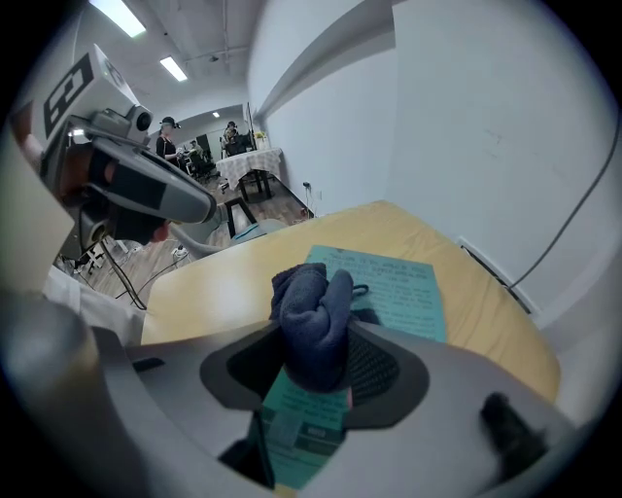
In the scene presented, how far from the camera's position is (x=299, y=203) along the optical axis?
6.763ft

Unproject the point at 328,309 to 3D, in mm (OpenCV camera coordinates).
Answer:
(12, 45, 101)

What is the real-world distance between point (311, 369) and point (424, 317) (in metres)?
0.124

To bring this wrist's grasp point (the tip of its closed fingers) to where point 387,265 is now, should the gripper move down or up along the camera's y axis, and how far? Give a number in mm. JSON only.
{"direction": "up", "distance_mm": 30}

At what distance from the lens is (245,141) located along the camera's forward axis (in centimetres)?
291.0

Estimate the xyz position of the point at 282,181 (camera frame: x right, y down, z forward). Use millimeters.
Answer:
(-559, -1244, 2601)

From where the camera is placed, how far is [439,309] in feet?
0.410

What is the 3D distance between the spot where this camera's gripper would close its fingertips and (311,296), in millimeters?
17

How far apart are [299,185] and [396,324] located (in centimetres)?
190.2

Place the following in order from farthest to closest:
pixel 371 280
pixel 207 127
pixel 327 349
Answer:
pixel 207 127
pixel 371 280
pixel 327 349

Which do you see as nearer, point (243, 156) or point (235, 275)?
point (235, 275)

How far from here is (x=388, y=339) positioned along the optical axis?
6.7 cm

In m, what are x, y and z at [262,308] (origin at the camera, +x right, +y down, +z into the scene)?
(-0.065, 0.082, 0.181)

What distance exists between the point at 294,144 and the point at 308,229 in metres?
1.668

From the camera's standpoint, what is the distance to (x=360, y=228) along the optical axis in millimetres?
293

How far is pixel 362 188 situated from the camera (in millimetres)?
791

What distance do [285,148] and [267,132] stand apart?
4.020ft

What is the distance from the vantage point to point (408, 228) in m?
0.287

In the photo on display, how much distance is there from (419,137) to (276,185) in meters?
2.804

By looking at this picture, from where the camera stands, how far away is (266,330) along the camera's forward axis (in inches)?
3.35

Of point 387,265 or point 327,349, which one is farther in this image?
point 387,265

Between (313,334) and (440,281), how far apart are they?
9.03 inches

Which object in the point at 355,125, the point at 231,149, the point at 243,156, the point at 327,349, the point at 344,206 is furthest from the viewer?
the point at 231,149

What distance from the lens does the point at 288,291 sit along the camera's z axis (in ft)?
0.366

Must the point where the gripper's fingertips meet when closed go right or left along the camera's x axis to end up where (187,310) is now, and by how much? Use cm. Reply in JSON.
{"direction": "left", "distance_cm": 18.5}

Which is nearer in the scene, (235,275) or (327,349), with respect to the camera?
(327,349)

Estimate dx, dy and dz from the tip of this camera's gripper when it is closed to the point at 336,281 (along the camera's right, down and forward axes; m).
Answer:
(0.028, -0.025, 0.012)
